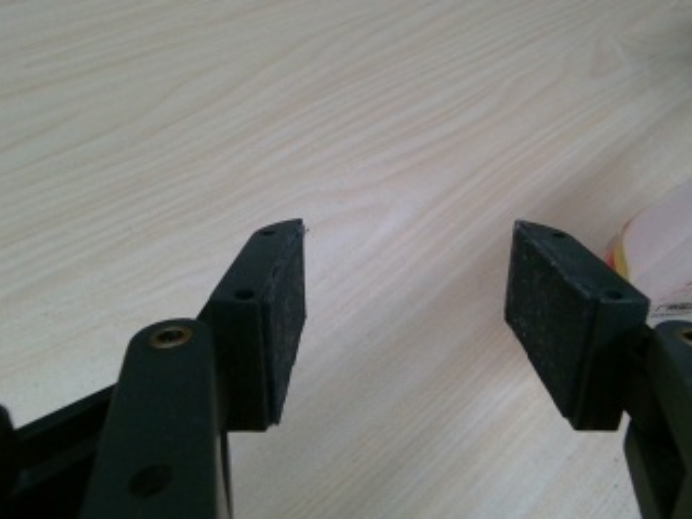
Query: The spot at pixel (x=433, y=113) closer than the spot at pixel (x=280, y=353)?
a) Yes b) No
Result: b) No
Query: Tell me the distance from the viewpoint to the spot at pixel (x=316, y=301).
a) 0.198 m b) 0.096 m
Result: a) 0.198 m
Query: In this picture, how far from the camera is the spot at pixel (x=254, y=171)?
a) 0.076 m b) 0.235 m c) 0.134 m
Result: b) 0.235 m
Query: How much is the distance from the spot at pixel (x=433, y=113) to the spot at pixel (x=316, y=301)?
a) 0.311 m b) 0.678 m c) 0.143 m
Result: c) 0.143 m
Query: Tell me by how much the spot at pixel (x=117, y=145) is farther from the camera than the spot at pixel (x=96, y=429).
a) 0.350 m b) 0.164 m
Result: b) 0.164 m
Query: How far back from the lens is the spot at pixel (x=684, y=254)?
a) 0.141 m b) 0.049 m c) 0.099 m d) 0.070 m
Result: a) 0.141 m
